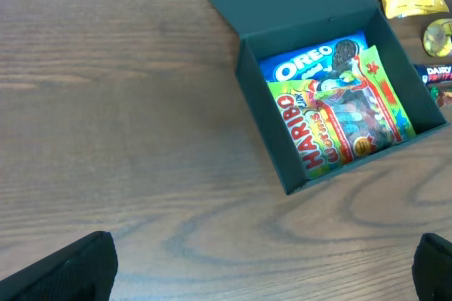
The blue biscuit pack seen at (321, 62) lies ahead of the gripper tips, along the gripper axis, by 36.2 cm.
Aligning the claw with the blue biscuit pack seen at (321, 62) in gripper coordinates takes 7.9 cm right and 3.2 cm down.
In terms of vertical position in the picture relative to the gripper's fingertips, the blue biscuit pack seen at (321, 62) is further up.
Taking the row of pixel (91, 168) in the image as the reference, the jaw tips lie below it.
